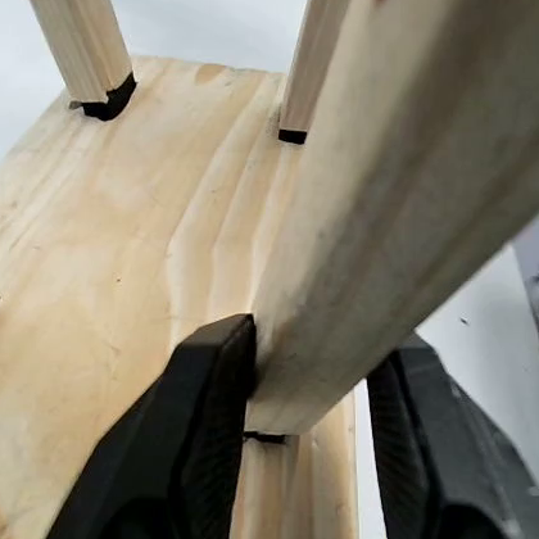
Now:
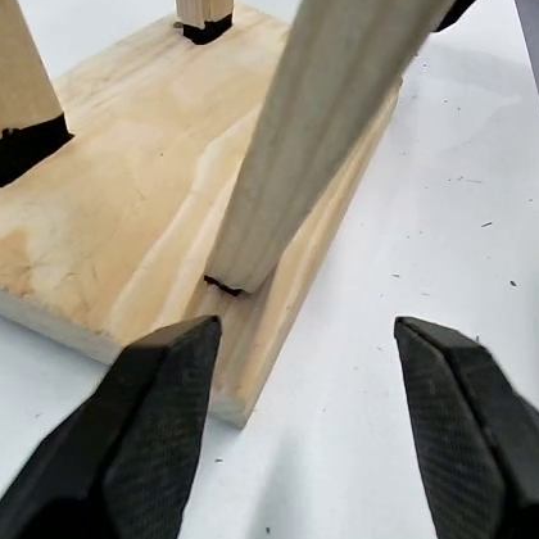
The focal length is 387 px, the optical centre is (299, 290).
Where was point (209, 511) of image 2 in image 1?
out of view
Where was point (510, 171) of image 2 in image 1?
hidden
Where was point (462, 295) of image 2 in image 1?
hidden
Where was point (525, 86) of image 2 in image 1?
hidden
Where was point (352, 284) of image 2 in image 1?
hidden
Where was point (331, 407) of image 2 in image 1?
hidden
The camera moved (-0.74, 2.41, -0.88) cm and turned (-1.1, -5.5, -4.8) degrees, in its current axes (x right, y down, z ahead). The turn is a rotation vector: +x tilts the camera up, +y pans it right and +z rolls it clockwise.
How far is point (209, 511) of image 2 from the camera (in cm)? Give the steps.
In image 1: out of view, so can't triangulate
Depth by eye ≈ 11.8 cm
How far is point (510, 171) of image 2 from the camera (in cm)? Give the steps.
In image 1: hidden, so can't triangulate
Depth by eye ≈ 27.1 cm
